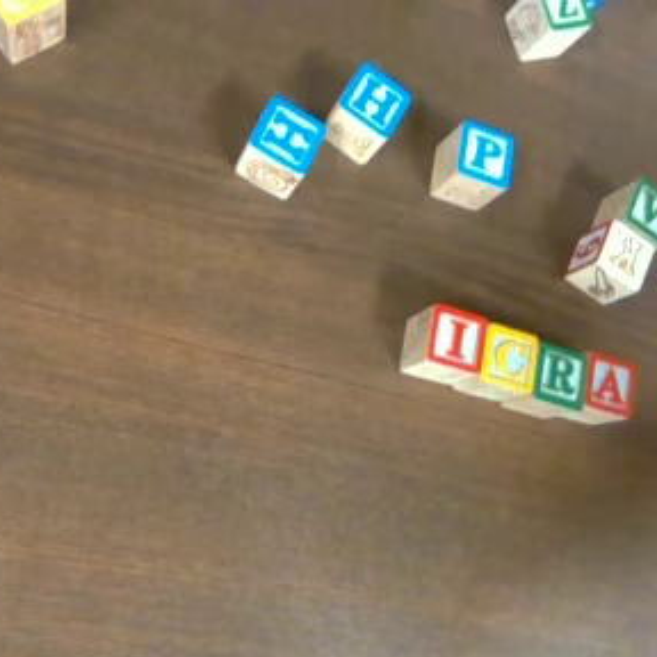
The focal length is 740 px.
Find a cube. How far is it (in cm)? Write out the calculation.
Position in the image: (372, 106)
Edges: (343, 151), (391, 79)
Size in the image = √((391 - 343)² + (151 - 79)²) = 87 px
True size ≈ 4.1 cm
Distance = focal length × true size / size in the image = 740 × 4.1 / 87 = 34.9 cm
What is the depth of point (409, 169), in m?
0.400
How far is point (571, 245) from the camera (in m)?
0.425
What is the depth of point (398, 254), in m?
0.391
